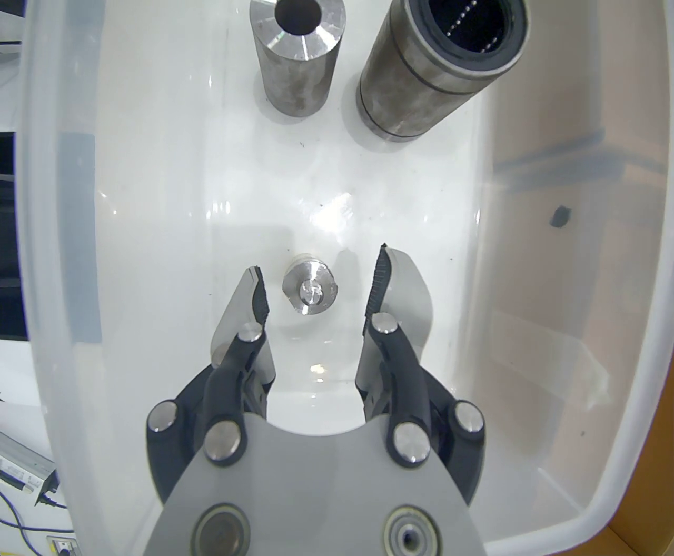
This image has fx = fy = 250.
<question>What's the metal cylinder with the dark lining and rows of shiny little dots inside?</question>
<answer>It looks like a linear ball bearing, with rows of small balls showing inside its bore.</answer>
<question>More than 15 centimeters between the camera and the larger ringed bearing cylinder at pixel (437,69)?</question>
<answer>No.</answer>
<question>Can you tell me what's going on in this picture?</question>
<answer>A two-fingered gripper is reaching into a pale, translucent plastic bin that holds a few metal parts. Its fingers are open, and some cables and a bit of equipment can be seen outside the bin on the left.</answer>
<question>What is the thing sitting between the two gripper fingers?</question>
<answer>It's a small, shiny round metal part with a raised or recessed circle in its middle.</answer>
